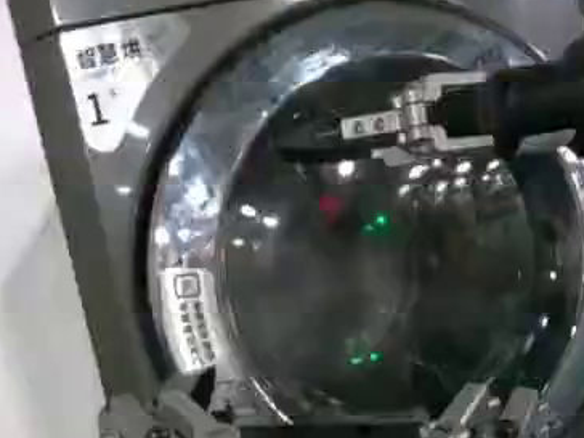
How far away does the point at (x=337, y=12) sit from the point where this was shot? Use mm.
432
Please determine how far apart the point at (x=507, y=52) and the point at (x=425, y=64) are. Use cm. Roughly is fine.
7
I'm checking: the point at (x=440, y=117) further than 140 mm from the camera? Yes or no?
Yes
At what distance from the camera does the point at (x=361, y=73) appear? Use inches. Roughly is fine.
17
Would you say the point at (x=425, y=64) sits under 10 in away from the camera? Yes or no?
No
